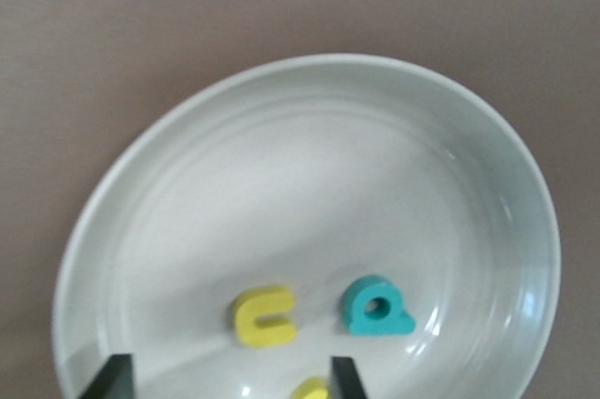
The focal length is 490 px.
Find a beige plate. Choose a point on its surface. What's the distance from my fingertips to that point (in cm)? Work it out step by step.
Where the fingertips would meet: at (234, 379), depth ≈ 16.4 cm
Beige plate: at (113, 226), depth ≈ 17.2 cm
Forward = object depth - fingertip depth = 17.2 - 16.4 = 0.8 cm
Right of the fingertips ≈ -4.3 cm
Down from the fingertips ≈ -5.1 cm
Straight-line distance = sqrt(forward^2 + right^2 + down^2) = sqrt(0.8^2 + (-4.3)^2 + (-5.1)^2) = 6.7 cm
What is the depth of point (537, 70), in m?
0.205
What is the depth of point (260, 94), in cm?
17.1
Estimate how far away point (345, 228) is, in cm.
20.2
